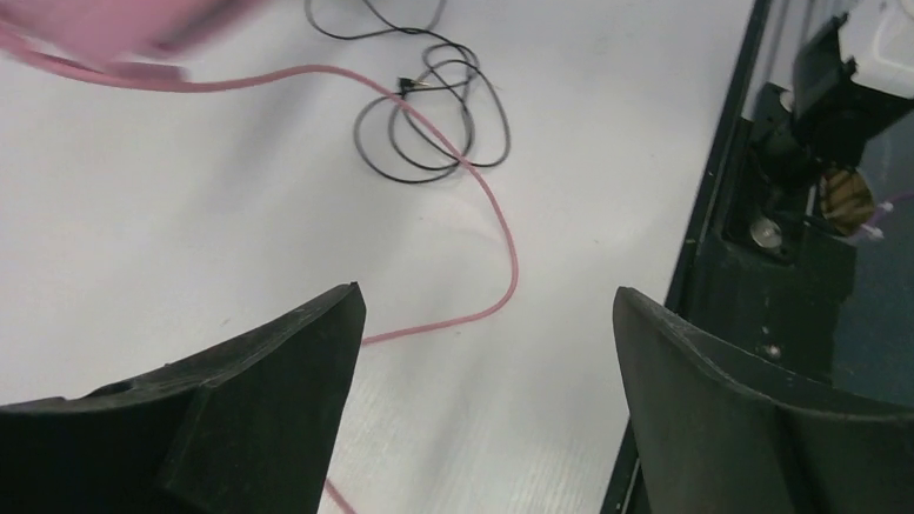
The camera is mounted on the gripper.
Is the gap between the fingertips and the pink headphones smaller than 15 inches? Yes.
